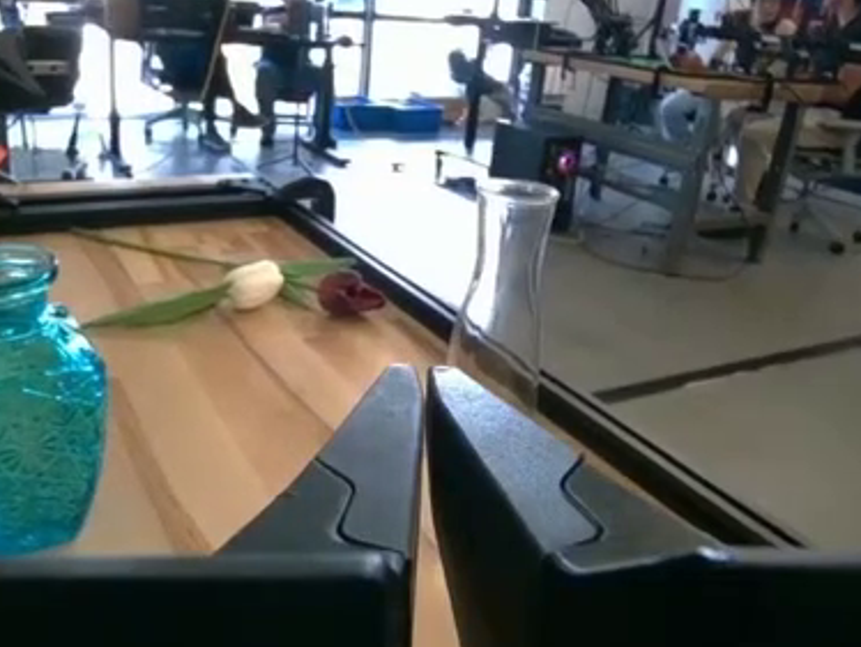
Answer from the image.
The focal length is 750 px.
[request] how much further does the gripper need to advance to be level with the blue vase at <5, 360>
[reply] roughly 155 mm
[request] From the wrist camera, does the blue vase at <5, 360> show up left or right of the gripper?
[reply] left
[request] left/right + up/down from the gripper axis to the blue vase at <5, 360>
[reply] left by 146 mm, then down by 72 mm
